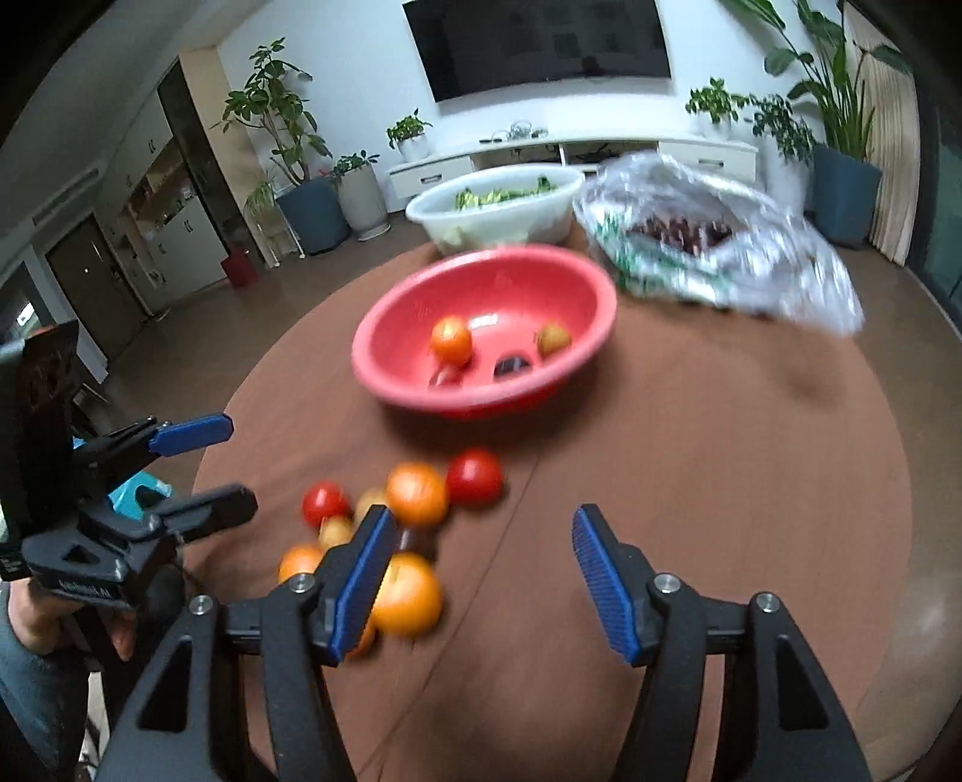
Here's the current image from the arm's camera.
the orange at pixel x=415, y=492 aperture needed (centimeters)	3.5
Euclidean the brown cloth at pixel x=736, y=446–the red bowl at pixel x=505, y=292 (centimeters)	23.3
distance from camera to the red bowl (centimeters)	32.3
